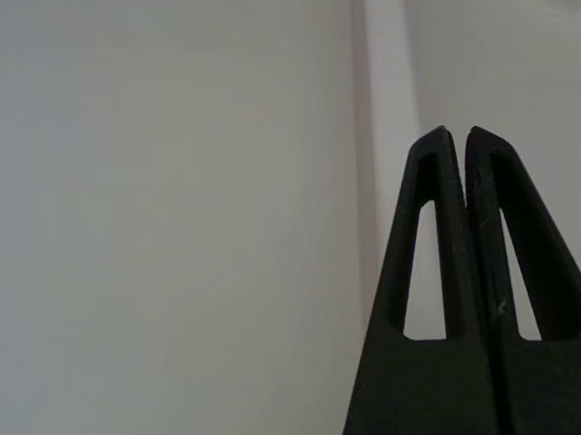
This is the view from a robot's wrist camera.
- Tell me the distance from the viewpoint to the spot at (74, 128). In m, please. No need to be exact.
- around 0.31 m
- What distance is the spot at (63, 226) from the camera at (m)? No need to be exact.
- around 0.28 m
- Camera-to-spot at (484, 115) range (m)? No need to be exact.
- around 0.34 m
- Estimate, in the real 3D scene, the distance from the spot at (79, 38) to the spot at (241, 250). In m, please. No need to be exact.
- around 0.17 m
- I'd like to know the distance between the spot at (536, 92) and the spot at (74, 128). In m, please. No need to be exact.
- around 0.25 m
- In this picture, how far from the camera is the spot at (241, 250) (m)? No need to be exact.
- around 0.26 m
- Tell me the distance from the viewpoint to the spot at (79, 38). In m, please. No need to be exact.
- around 0.36 m
